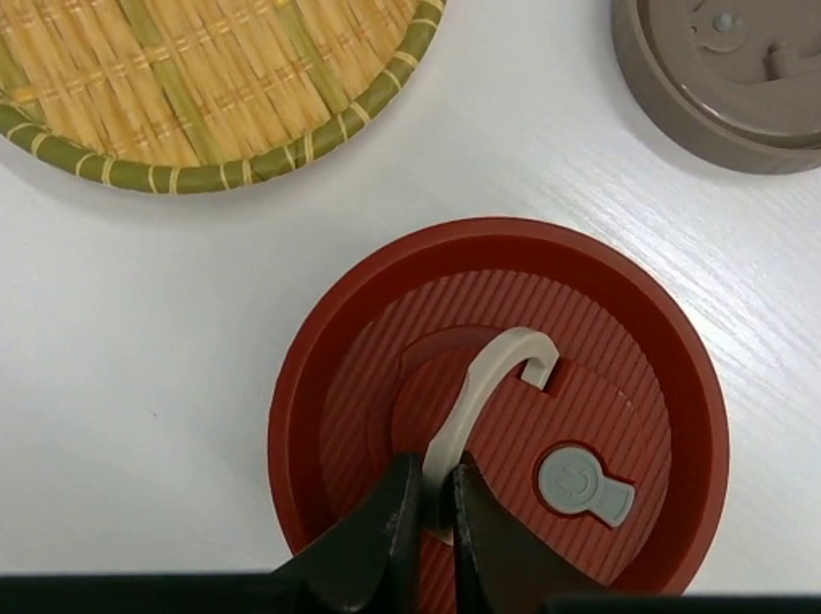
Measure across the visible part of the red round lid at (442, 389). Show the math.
Real size ≈ 11.0 cm
Endpoints: (282, 370), (724, 423)
Size in pixels = sqrt((724 - 282)^2 + (423 - 370)^2) = 445 px
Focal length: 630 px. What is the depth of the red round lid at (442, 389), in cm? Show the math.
Depth = focal length * real size / size in pixels = 630 * 11.0 / 445 = 15.6 cm
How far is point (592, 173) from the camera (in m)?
0.225
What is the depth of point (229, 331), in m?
0.217
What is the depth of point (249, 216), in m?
0.219
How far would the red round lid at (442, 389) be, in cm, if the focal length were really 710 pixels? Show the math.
Depth = focal length * real size / size in pixels = 710 * 11.0 / 445 = 17.6 cm
